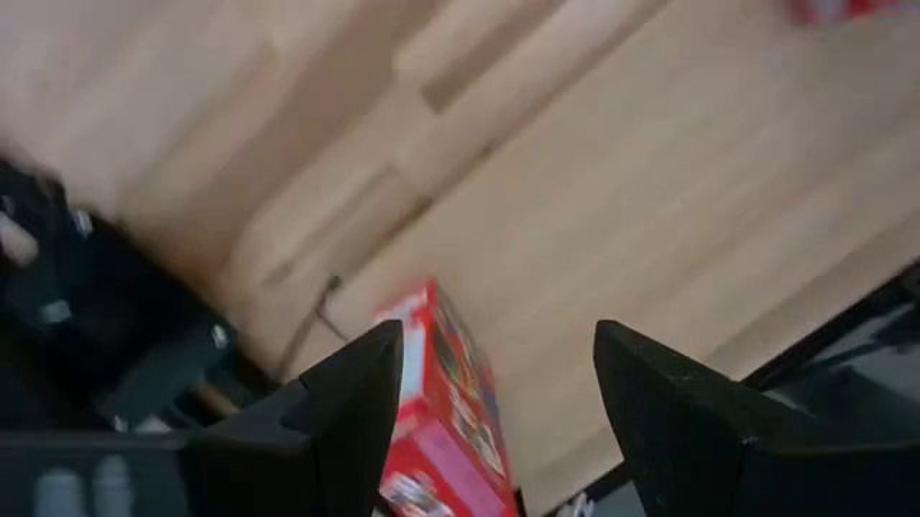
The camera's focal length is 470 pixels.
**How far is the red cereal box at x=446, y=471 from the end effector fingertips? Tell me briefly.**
Right now, the red cereal box at x=446, y=471 is 0.090 m from the gripper tips.

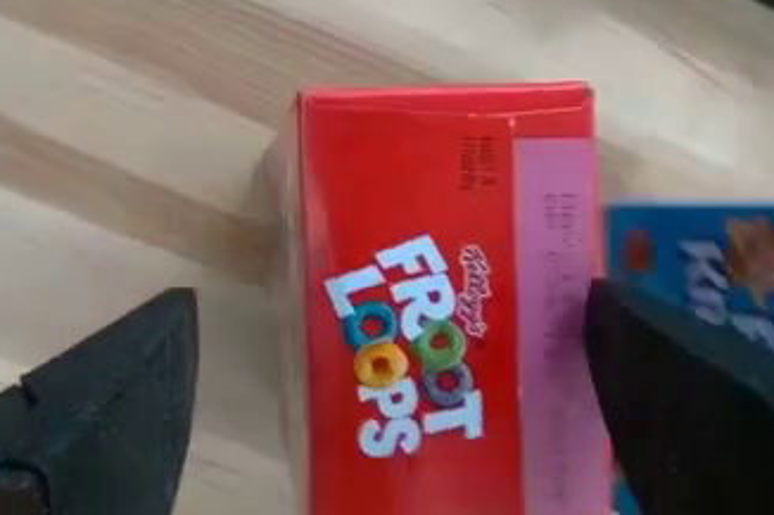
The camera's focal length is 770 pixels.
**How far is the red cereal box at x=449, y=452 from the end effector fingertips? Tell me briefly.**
Right now, the red cereal box at x=449, y=452 is 0.020 m from the gripper tips.

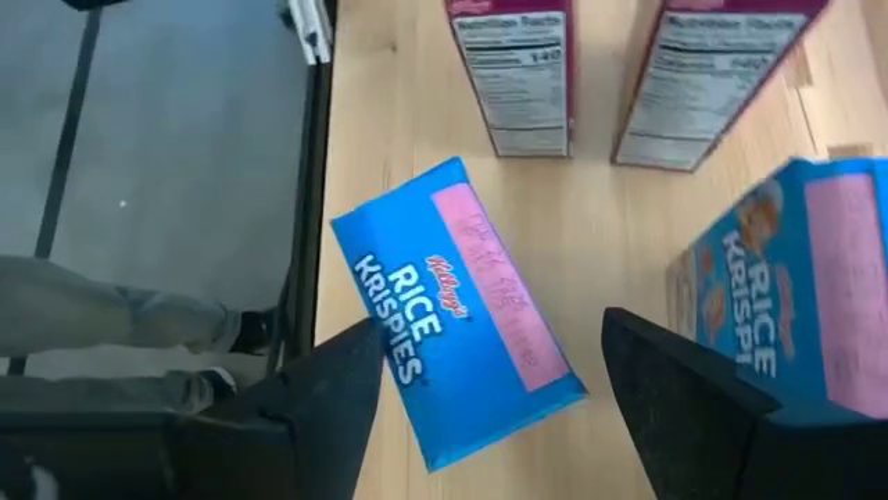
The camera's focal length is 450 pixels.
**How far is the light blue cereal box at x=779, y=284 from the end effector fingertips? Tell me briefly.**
Right now, the light blue cereal box at x=779, y=284 is 0.071 m from the gripper tips.

